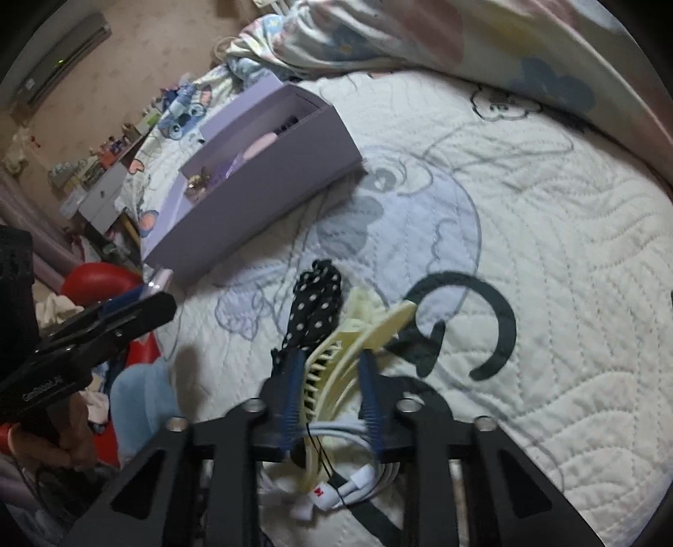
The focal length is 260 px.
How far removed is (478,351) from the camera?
0.11 metres

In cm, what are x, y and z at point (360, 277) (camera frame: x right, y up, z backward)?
(1.8, 0.7, -16.3)

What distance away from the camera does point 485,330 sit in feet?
0.38

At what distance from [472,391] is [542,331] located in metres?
0.05

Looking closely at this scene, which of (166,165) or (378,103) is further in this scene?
(166,165)

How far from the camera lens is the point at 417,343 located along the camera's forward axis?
0.13m

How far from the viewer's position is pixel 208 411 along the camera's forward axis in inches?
5.88

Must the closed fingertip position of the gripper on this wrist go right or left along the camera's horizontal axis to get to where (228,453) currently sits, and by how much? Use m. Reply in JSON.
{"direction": "left", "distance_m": 0.028}

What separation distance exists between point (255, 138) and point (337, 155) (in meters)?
0.23

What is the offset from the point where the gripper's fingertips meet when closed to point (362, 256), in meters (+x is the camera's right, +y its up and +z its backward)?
(0.019, 0.057, -0.039)

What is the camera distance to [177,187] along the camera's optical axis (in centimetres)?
31.2

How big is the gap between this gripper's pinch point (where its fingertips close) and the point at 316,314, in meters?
0.03

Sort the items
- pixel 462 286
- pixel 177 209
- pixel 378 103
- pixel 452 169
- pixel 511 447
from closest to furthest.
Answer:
pixel 511 447 < pixel 462 286 < pixel 452 169 < pixel 378 103 < pixel 177 209

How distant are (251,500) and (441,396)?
0.10 metres

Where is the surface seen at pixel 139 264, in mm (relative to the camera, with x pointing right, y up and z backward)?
(-1286, 156, -1392)

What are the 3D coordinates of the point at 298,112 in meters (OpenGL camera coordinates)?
(-0.049, 0.262, -0.324)

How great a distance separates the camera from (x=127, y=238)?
4.148 ft

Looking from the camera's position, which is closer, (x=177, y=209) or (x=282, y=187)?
(x=282, y=187)

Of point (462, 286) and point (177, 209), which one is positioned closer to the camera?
point (462, 286)

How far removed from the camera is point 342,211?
0.19m

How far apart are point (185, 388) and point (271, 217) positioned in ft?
0.52

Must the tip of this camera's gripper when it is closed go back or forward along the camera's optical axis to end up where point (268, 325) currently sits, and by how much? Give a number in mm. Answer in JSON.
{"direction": "forward", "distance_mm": 44}

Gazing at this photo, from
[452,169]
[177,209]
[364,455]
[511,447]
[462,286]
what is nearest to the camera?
[511,447]

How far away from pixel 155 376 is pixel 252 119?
373 millimetres

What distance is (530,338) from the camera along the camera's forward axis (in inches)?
4.02

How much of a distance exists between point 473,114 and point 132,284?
100.8cm

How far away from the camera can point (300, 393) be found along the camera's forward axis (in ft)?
0.29
